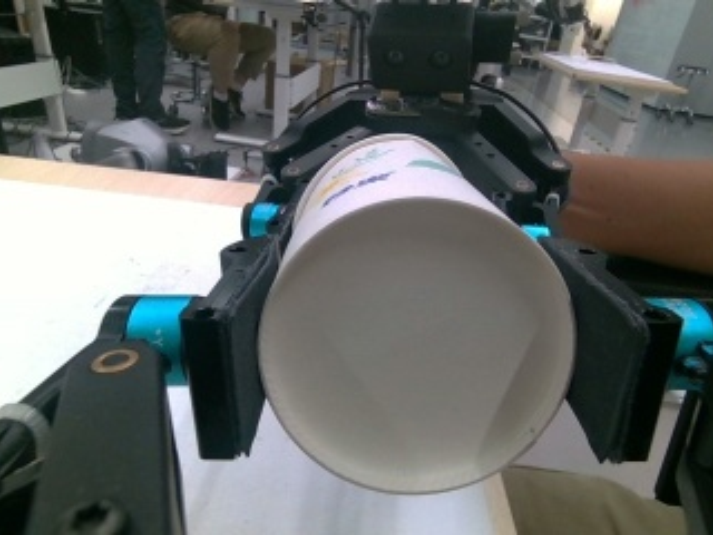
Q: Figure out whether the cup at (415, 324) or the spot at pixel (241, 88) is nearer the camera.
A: the cup at (415, 324)
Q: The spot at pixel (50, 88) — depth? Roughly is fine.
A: roughly 2.3 meters
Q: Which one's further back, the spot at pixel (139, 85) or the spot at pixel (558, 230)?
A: the spot at pixel (139, 85)
